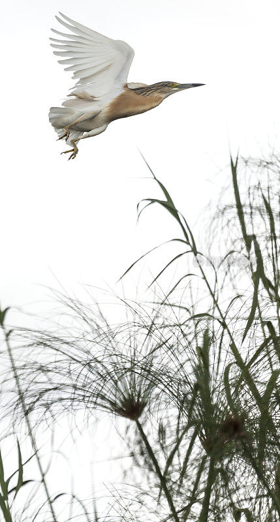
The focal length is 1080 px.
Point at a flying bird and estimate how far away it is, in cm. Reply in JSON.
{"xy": [100, 85], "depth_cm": 282.2}
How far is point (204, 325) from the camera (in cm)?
227.3
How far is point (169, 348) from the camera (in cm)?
221.5
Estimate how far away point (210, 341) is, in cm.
223.1
